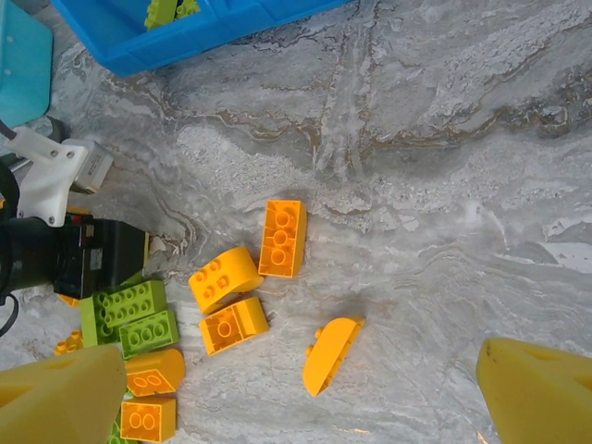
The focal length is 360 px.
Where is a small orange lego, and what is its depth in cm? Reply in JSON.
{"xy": [284, 228], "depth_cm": 30.9}
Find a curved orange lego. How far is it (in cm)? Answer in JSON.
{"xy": [327, 353], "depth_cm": 26.3}
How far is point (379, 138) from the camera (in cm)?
30.7
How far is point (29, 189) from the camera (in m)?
0.300
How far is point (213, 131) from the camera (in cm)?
37.6
